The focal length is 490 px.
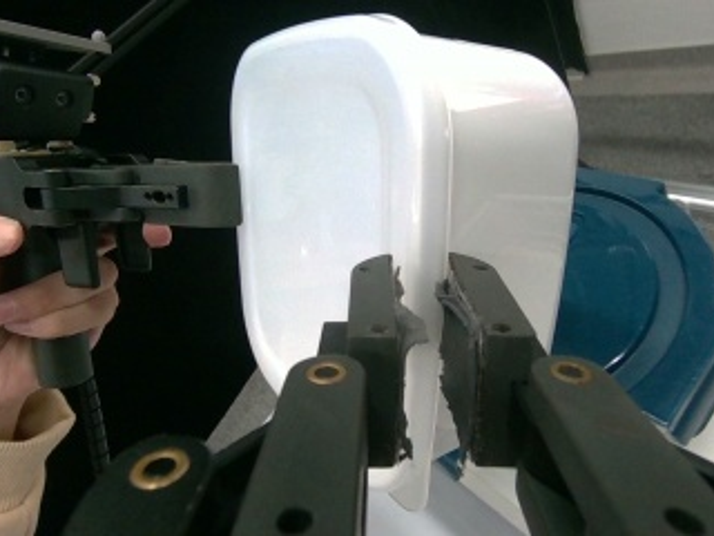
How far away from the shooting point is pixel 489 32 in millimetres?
1327

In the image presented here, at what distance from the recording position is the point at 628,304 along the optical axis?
187 millimetres

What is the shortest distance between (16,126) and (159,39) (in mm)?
929

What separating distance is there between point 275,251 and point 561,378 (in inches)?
5.20

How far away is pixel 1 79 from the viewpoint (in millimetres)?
197

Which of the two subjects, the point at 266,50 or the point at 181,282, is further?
the point at 181,282

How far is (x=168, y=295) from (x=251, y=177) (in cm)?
105.0

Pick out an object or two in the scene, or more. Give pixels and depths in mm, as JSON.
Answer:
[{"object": "tub", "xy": [632, 311], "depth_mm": 185}]

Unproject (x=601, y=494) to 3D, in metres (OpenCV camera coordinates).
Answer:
(0.025, 0.023, 0.048)

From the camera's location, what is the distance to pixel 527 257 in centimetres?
14.1

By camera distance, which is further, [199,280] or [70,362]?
[199,280]

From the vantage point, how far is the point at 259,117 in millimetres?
170

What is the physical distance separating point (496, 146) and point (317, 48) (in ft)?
0.171

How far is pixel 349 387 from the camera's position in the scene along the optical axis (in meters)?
0.064

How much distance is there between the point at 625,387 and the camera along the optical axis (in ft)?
0.554

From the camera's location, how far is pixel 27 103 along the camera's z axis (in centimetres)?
21.0

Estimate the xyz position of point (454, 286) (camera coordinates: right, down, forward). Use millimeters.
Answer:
(19, 4, 92)

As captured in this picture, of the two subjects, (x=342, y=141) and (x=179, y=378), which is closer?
(x=342, y=141)
